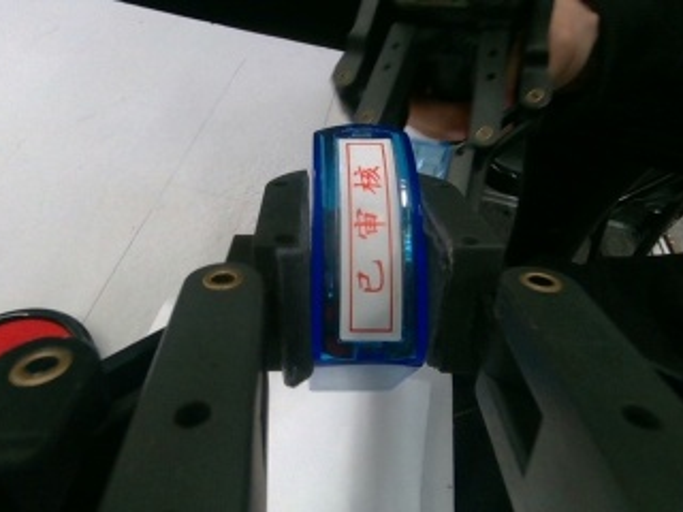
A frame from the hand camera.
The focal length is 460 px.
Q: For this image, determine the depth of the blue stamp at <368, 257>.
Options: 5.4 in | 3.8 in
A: 3.8 in
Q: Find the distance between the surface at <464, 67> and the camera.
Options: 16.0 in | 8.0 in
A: 8.0 in
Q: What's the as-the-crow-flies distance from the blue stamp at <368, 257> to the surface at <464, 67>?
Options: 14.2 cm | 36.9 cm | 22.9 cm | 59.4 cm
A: 14.2 cm
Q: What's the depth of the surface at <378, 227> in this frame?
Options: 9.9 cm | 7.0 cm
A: 9.9 cm
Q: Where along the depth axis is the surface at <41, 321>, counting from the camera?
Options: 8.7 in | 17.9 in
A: 8.7 in
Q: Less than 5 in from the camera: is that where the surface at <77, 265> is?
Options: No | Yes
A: No
